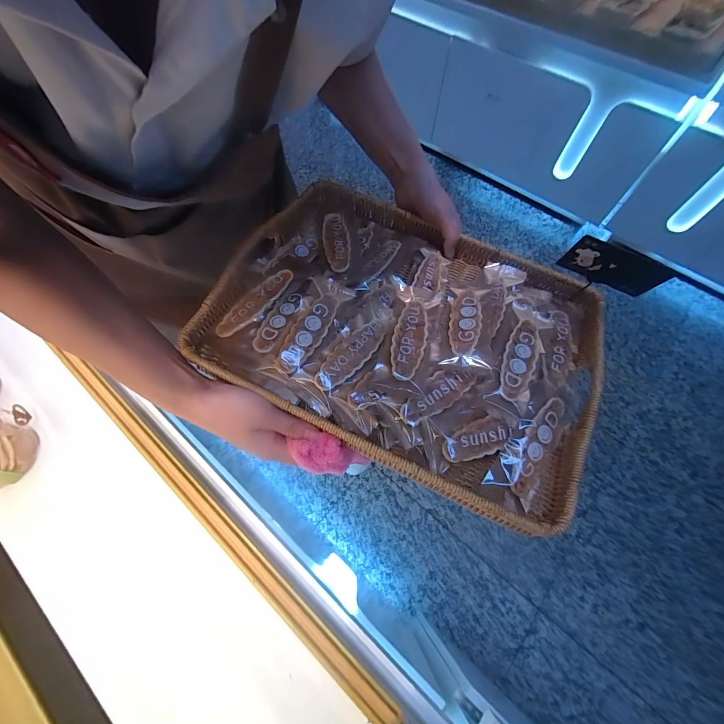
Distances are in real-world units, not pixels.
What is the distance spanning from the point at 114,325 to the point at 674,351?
6.108 ft

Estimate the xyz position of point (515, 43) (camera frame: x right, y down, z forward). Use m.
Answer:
(0.674, -1.399, 1.440)

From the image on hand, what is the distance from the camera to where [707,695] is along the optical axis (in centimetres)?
85.6

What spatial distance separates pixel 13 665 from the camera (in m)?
0.165

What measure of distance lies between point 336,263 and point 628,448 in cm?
129.0

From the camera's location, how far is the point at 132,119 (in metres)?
0.187

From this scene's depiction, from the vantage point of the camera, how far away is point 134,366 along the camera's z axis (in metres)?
0.288

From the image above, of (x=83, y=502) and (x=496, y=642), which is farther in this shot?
(x=496, y=642)

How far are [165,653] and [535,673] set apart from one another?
3.108ft

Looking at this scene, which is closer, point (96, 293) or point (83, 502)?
point (96, 293)

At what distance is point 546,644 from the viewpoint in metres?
0.891

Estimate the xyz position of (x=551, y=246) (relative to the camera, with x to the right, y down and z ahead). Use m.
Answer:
(0.925, -0.565, 1.600)

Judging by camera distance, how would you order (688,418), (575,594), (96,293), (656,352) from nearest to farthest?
(96,293)
(575,594)
(688,418)
(656,352)

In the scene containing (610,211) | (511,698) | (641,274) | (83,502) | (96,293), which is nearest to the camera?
(96,293)

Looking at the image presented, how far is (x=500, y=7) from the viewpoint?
144.5 centimetres

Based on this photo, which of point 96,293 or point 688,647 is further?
point 688,647

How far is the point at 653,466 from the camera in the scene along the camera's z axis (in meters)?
1.100

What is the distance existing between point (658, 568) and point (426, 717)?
40.15 inches

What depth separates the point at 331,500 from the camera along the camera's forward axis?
1035 mm

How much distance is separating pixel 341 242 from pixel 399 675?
1.741 feet

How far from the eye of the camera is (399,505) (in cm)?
103.1

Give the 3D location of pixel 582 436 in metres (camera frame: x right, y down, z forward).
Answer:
(0.203, 0.068, 0.302)

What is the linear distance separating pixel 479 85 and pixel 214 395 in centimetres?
199.6
